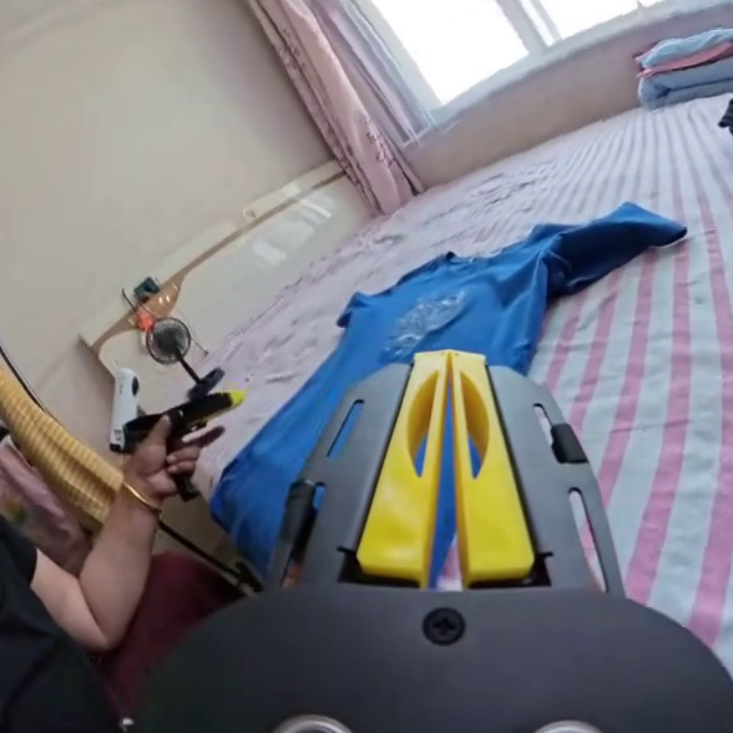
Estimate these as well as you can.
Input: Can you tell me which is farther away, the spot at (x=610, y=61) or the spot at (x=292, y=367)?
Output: I'd go with the spot at (x=610, y=61).
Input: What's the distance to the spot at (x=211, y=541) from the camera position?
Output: Estimated at 1.64 m.
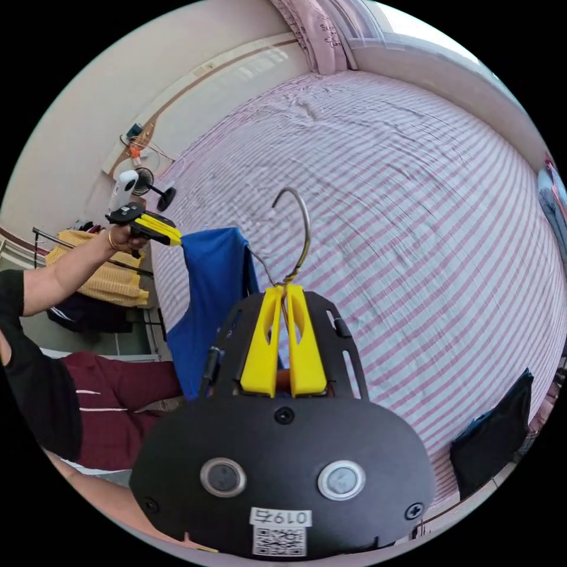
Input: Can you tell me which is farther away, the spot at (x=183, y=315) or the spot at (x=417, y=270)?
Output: I'd go with the spot at (x=183, y=315).
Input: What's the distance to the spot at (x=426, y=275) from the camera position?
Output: Estimated at 0.35 m.
